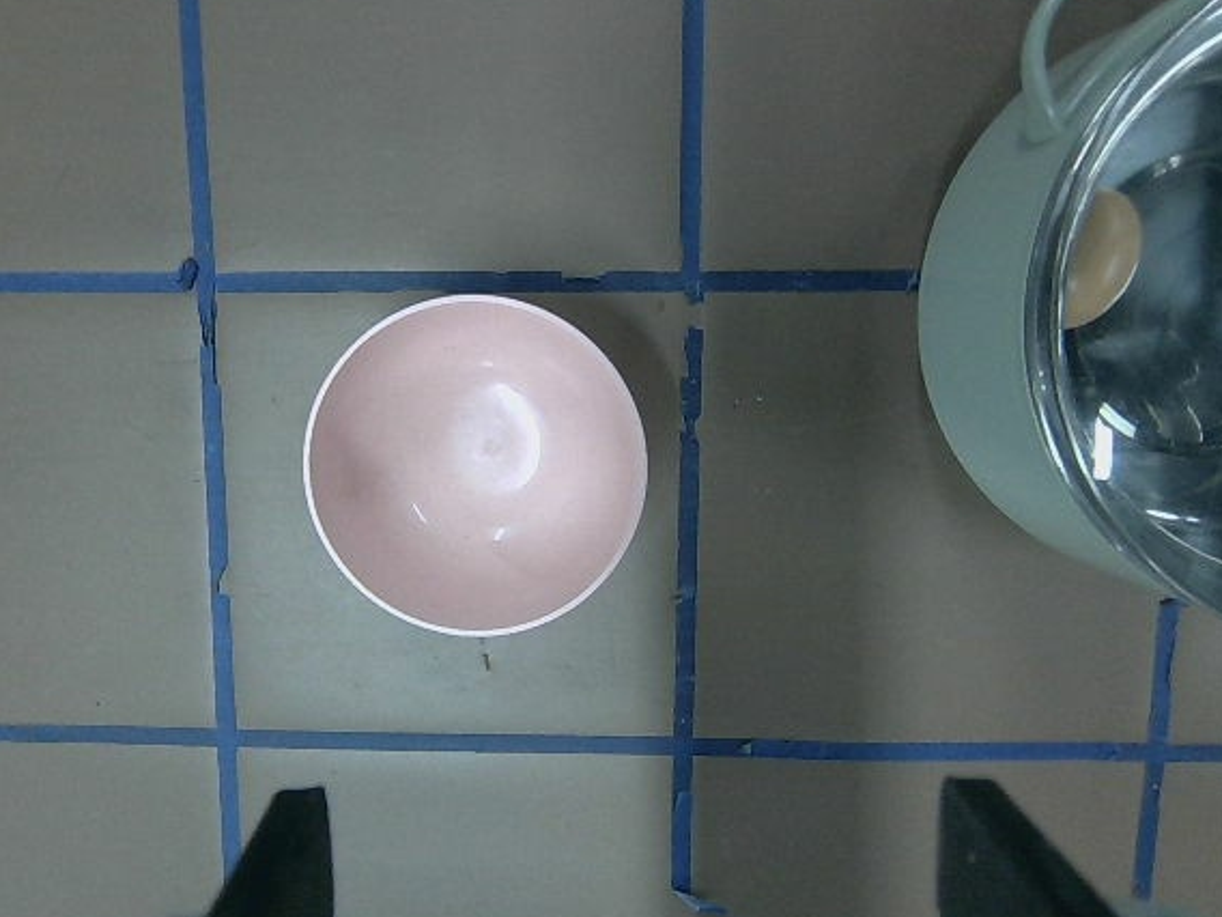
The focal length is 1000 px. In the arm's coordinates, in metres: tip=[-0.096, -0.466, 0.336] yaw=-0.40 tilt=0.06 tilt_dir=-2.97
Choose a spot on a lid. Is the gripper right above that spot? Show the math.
Lid: pixel (1130, 283)
Where the gripper would land: (610, 492)
Offset right in the image ≈ 0.229 m
Offset up in the image ≈ 0.091 m
Image right, in the arm's axes = (cos(yaw), sin(yaw)) = (cos(-0.40), sin(-0.40)) = (0.921, -0.389)
Image up, in the arm's axes = (-sin(yaw), cos(yaw)) = (0.389, 0.921)
Move = offset right × image right + offset up × image up = 0.229 × (0.921, -0.389) + 0.091 × (0.389, 0.921) = (0.246, -0.005) m
Target = tip + move = (-0.096, -0.466) + (0.246, -0.005) = (0.150, -0.471) m
Distance to move = √(0.246² + (-0.005)²) = 0.246 m
Lined up (within 0.02 m)? 0.246 ≥ 0.02, so no
